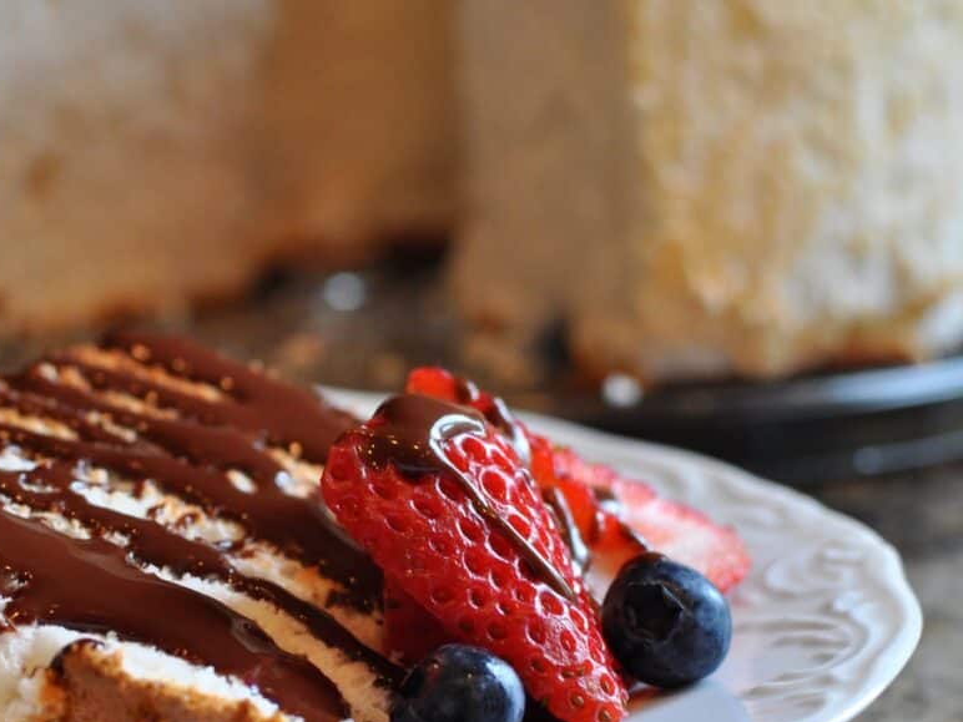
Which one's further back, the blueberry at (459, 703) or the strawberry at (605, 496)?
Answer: the strawberry
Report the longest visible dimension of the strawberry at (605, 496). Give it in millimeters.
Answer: approx. 44 millimeters
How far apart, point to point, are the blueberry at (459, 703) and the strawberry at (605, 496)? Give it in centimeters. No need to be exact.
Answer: approx. 6 centimeters
